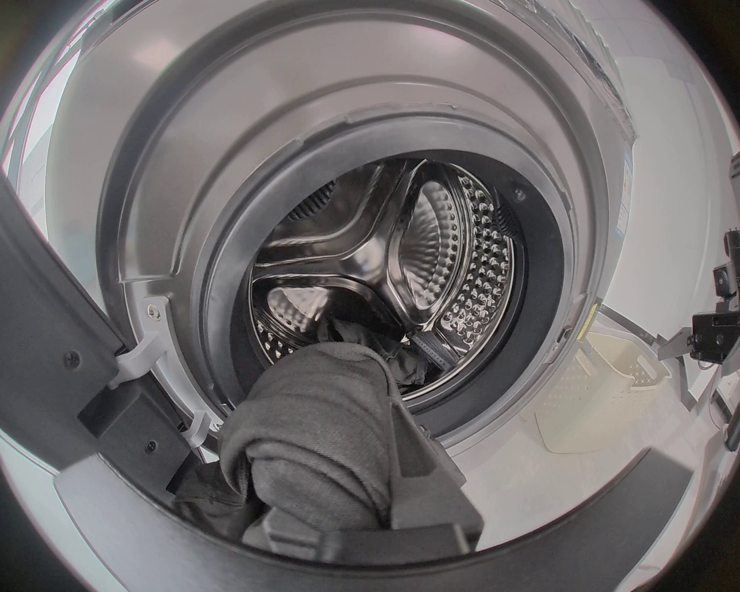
Which sits in front relative to the camera, the surface at (381,263) or the surface at (465,431)?
=> the surface at (465,431)
The surface at (446,324) or the surface at (457,456): which one is nearer the camera?
=> the surface at (457,456)
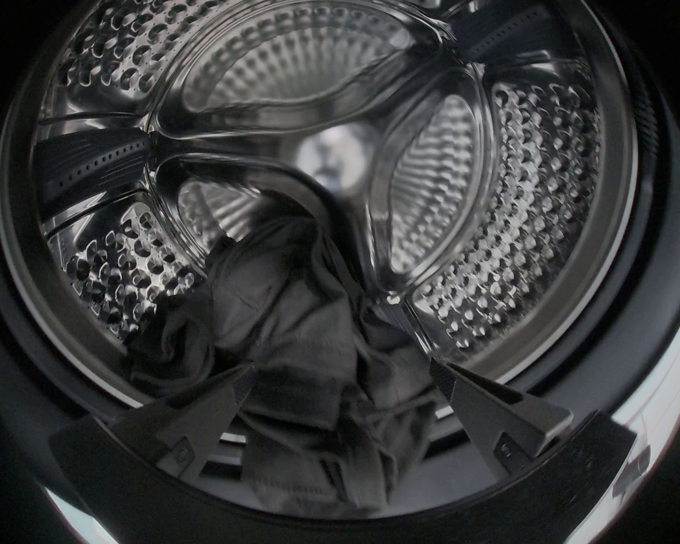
Which sits in front relative to the camera, the surface at (412,159) or the surface at (424,297)?
=> the surface at (412,159)
The surface at (457,262) or the surface at (226,195): which one is nearer the camera?
=> the surface at (226,195)
